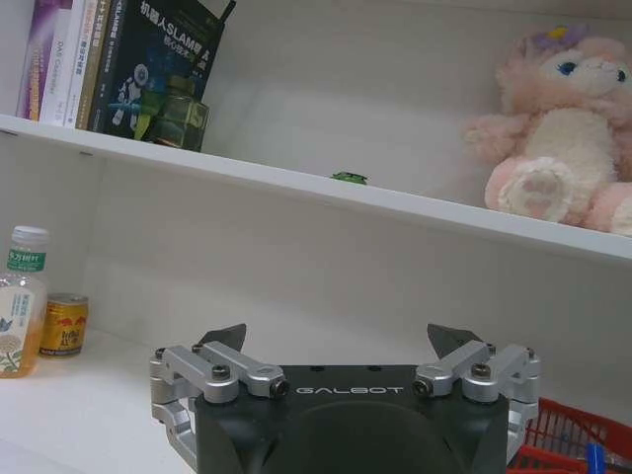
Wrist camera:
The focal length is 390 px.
* **lens-to-pixel column 486, row 251 distance:** 59 cm
* **pixel column 404, row 240 distance from viewpoint:** 62 cm
* **closest between pixel column 568, row 136 and the dark book @ column 158, row 69:** Pixel column 568, row 136
